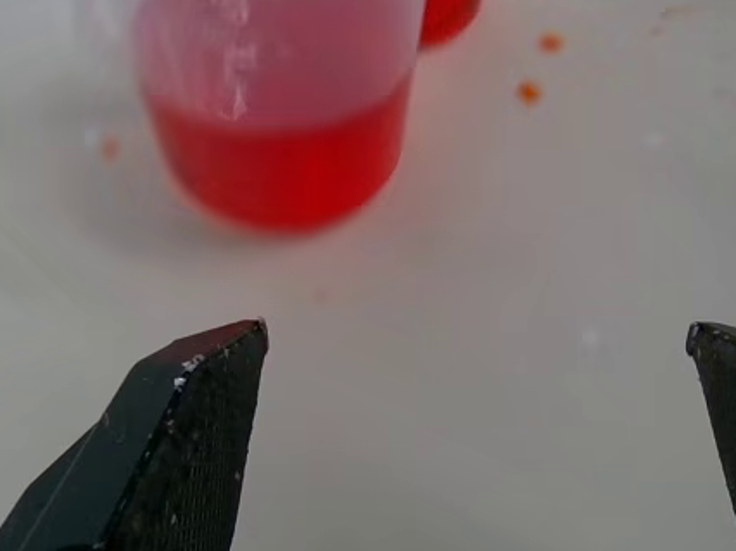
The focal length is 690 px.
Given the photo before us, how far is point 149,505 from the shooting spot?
64 millimetres

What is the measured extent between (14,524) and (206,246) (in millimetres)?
162

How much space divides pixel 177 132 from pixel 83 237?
0.047 m

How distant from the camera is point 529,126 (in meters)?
0.255

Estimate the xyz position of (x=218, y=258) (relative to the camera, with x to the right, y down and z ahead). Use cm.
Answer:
(-4.6, -0.5, 21.7)

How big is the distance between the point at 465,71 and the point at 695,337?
0.620ft

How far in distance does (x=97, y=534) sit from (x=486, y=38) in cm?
26.3

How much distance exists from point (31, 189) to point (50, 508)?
19.1 cm

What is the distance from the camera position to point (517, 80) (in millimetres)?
269

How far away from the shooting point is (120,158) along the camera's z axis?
9.30 inches

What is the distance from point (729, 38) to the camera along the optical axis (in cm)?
29.3

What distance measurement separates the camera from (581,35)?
286 mm

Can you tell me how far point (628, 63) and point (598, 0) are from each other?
4.1cm

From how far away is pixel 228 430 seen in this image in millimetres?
85

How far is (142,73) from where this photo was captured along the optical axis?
20.7cm

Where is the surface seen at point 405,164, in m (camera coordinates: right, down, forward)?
(0.013, -0.039, 0.242)

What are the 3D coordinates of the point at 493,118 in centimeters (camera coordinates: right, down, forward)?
(4.7, -5.9, 25.7)

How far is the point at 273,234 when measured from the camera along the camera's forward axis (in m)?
0.223
